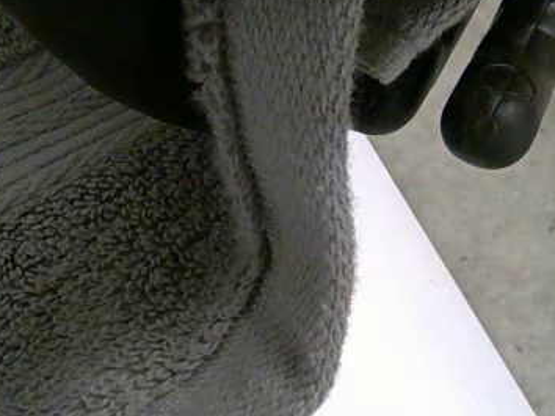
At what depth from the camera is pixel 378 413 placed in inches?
14.58

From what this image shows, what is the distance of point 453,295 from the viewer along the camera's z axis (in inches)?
21.96

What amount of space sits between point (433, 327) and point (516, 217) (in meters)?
0.134

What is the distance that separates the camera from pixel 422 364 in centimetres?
44.9

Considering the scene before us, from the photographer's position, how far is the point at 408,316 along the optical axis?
0.470 meters

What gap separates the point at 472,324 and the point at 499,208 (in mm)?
108

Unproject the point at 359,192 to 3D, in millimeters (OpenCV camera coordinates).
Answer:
(69, -13, 514)

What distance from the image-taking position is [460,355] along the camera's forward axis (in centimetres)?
50.9

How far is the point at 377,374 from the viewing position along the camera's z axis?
390mm

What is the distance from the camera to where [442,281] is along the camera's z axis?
21.86 inches

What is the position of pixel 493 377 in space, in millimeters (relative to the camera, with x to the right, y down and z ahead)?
(188, 147, 539)

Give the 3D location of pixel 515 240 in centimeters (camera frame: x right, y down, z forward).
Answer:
(21.4, 2.9, 55.1)

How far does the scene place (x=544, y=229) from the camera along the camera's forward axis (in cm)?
53.7

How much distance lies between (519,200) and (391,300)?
0.570 ft

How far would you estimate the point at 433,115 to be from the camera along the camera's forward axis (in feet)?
1.846
